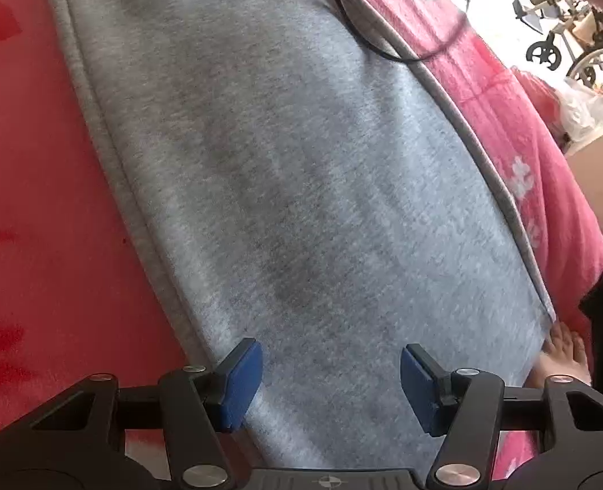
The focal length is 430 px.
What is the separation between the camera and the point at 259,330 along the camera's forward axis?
0.16 metres

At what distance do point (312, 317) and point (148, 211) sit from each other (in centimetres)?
7.9

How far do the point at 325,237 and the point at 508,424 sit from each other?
119mm

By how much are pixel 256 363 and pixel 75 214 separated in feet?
0.30

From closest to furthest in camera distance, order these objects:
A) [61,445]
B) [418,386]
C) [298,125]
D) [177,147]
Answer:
[61,445] → [418,386] → [177,147] → [298,125]

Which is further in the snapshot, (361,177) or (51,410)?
(361,177)

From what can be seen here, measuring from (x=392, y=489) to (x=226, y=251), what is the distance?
4.86 inches

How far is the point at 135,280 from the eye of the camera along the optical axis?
154 mm

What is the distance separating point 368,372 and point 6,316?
0.15 m

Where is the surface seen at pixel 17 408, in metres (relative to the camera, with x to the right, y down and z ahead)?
(-0.101, 0.056, 0.118)

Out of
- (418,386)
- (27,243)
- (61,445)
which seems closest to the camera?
(61,445)

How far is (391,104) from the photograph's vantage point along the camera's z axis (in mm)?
242

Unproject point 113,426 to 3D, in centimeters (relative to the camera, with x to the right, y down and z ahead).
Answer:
(-4.1, 3.9, 8.0)

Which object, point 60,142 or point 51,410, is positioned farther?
point 60,142

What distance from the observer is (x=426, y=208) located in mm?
224

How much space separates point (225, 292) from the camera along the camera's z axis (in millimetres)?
163

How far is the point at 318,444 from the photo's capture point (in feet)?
0.52

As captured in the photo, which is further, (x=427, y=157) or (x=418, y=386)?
(x=427, y=157)

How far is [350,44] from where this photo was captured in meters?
0.25

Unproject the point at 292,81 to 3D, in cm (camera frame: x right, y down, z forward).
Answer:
(-0.6, -8.7, 21.7)

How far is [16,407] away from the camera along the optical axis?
0.12 metres

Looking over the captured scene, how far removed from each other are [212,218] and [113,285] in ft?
0.16

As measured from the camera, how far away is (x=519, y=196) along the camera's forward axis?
10.85 inches
